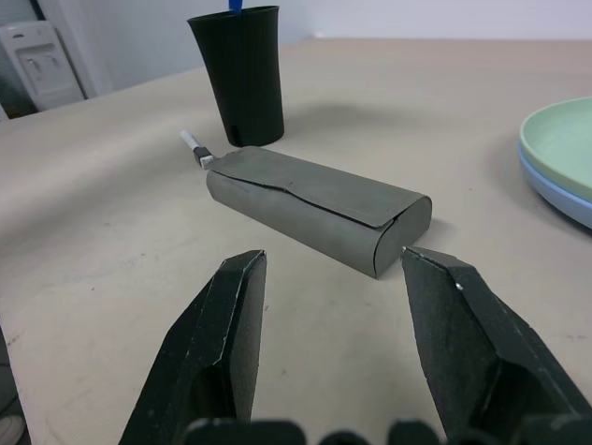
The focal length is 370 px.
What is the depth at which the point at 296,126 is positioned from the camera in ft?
1.306

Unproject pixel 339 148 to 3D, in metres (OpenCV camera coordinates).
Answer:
(0.038, -0.066, 0.334)

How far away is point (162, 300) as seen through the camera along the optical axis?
0.202 metres

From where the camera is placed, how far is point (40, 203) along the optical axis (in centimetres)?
32.6

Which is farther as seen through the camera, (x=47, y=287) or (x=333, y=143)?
(x=333, y=143)

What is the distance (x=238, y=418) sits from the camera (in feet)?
0.220

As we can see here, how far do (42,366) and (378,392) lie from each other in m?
0.157

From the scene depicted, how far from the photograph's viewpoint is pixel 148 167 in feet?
1.179

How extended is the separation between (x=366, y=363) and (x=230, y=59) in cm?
27.2

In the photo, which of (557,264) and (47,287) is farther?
(47,287)

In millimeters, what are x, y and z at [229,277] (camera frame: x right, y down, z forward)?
(-14, 12, 79)

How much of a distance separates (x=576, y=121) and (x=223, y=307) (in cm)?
30.2

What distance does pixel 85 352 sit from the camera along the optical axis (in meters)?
0.179

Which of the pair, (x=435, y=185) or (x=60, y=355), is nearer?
(x=60, y=355)

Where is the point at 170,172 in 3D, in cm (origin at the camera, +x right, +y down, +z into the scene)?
(-11.6, -4.6, 34.1)

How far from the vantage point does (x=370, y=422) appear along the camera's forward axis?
0.433 ft

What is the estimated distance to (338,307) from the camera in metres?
0.180

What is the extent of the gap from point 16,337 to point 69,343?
0.035 metres

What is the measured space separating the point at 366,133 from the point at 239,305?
31.2 cm

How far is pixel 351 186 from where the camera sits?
220 mm

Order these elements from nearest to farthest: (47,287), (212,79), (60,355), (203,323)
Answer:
(203,323), (60,355), (47,287), (212,79)

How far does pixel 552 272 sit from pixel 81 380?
0.751 ft

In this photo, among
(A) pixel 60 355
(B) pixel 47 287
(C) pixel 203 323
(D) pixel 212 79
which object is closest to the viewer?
(C) pixel 203 323
